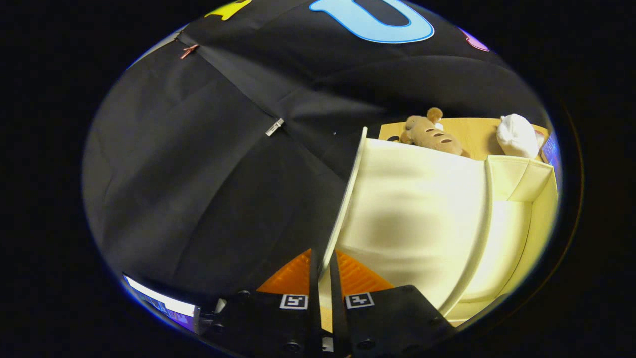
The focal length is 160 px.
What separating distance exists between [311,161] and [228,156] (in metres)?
0.393

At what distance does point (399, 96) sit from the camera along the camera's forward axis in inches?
18.67

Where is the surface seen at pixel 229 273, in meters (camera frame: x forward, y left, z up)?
(0.461, 0.344, -0.410)

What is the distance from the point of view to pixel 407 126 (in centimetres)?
49.4

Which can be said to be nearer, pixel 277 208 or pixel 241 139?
pixel 241 139

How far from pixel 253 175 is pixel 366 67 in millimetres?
606

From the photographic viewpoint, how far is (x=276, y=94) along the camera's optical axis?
600mm

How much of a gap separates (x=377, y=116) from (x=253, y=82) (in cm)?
55.4

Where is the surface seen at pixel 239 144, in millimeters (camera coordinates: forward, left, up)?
(560, 297, 149)

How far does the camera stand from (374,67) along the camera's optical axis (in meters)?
0.401

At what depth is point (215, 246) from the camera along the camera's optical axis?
454 millimetres

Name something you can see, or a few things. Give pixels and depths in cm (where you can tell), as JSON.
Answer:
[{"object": "storage box", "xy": [519, 223]}, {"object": "table", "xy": [474, 135]}, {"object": "plush toy", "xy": [430, 135], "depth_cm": 36.6}]

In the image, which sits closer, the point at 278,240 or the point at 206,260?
the point at 206,260

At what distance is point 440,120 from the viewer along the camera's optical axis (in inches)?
17.22

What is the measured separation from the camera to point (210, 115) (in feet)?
1.571

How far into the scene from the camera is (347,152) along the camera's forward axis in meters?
0.806

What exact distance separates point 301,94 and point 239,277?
2.929ft
